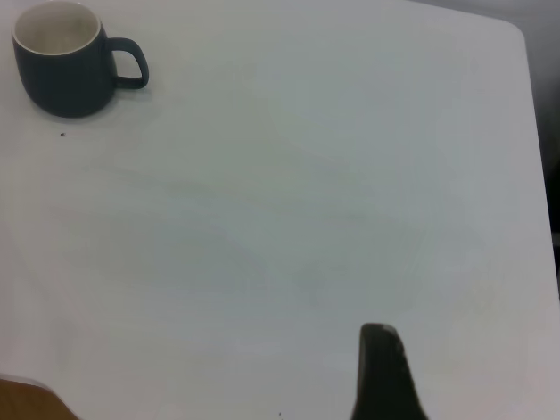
How much distance separates the camera from the spot at pixel (54, 377)?
Options: 22.3cm | 44.3cm | 11.2cm | 87.9cm
44.3cm
Taking depth into account, what's the distance between the spot at pixel (445, 366) and the spot at pixel (159, 346)?
Options: 83.3cm | 25.2cm | 151.6cm | 45.8cm
25.2cm
Which of the spot at pixel (431, 127) and the spot at pixel (159, 346) is at the front, depth-wise?
Options: the spot at pixel (431, 127) | the spot at pixel (159, 346)
the spot at pixel (159, 346)
What's the as-the-crow-flies distance from the spot at pixel (45, 111) to the spot at pixel (54, 377)?
Options: 51.8cm | 8.3cm | 15.3cm | 28.1cm
28.1cm
Find the distance between the spot at pixel (431, 127) and the spot at pixel (108, 403).
Options: 31.5cm | 44.2cm | 86.9cm | 62.0cm
44.2cm
What is the depth value of the spot at pixel (45, 111)?
Options: 57.5cm | 167.6cm | 82.2cm | 117.4cm
57.5cm
Need to know the nearer one: the spot at pixel (108, 403) or the spot at pixel (458, 141).
Options: the spot at pixel (108, 403) | the spot at pixel (458, 141)
the spot at pixel (108, 403)
If I'm looking through this camera, how far away is the spot at pixel (445, 366)?
Options: 77.6cm | 30.3cm | 124.2cm | 48.5cm
48.5cm
